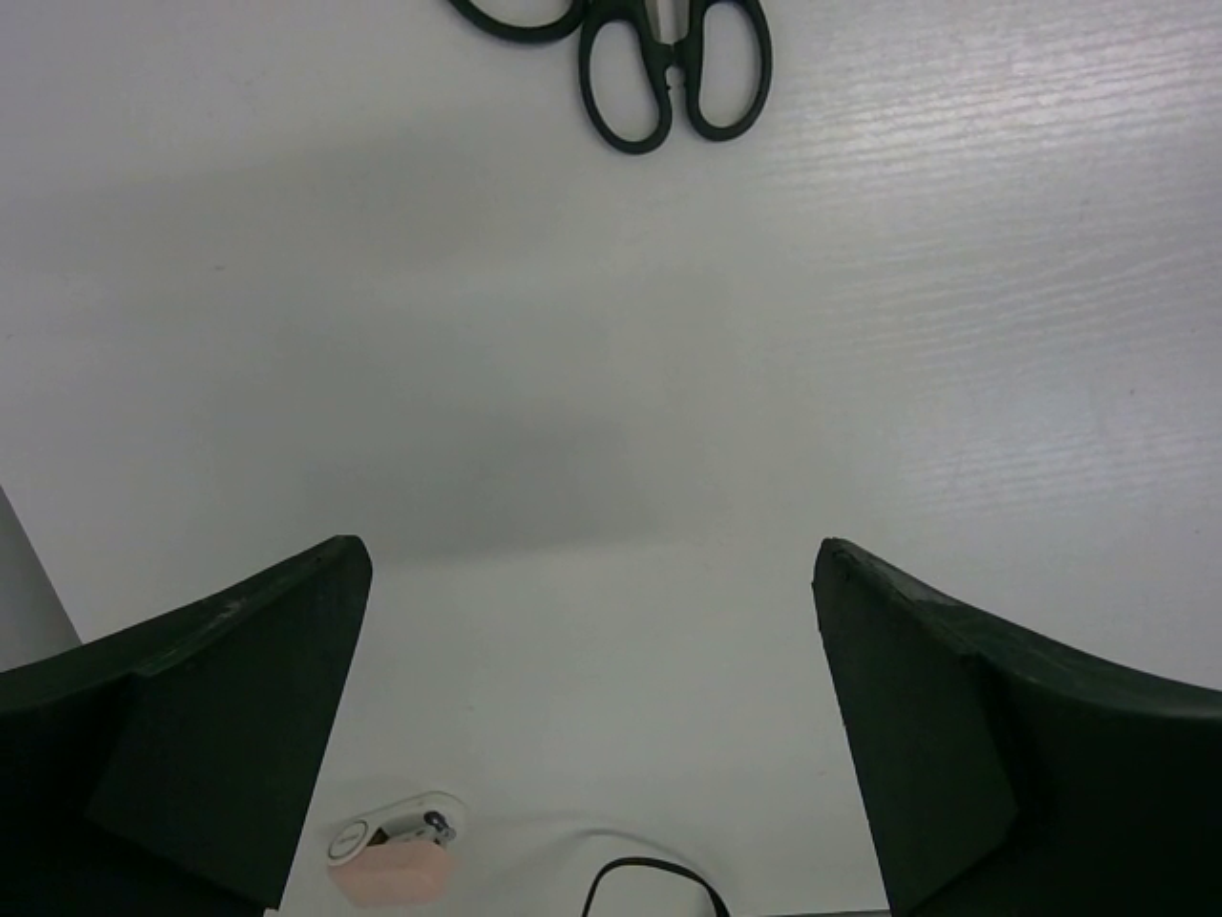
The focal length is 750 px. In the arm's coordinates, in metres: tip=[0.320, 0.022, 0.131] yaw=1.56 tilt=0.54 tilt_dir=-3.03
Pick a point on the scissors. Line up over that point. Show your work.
Scissors: at (659, 65)
Where the gripper would land: (627, 391)
Offset right in the image ~ 0.011 m
Offset up in the image ~ 0.105 m
Image right, in the arm's axes = (cos(yaw), sin(yaw)) = (cos(1.56), sin(1.56)) = (0.011, 1.000)
Image up, in the arm's axes = (-sin(yaw), cos(yaw)) = (-1.000, 0.011)
Move = offset right * image right + offset up * image up = 0.011 * (0.011, 1.000) + 0.105 * (-1.000, 0.011) = (-0.105, 0.012) m
New position = tip + move = (0.320, 0.022) + (-0.105, 0.012) = (0.215, 0.034) m
Distance to move = sqrt((-0.105)**2 + 0.012**2) = 0.106 m
Lined up to begin with (within 0.02 m)? 0.106 >= 0.02, so no
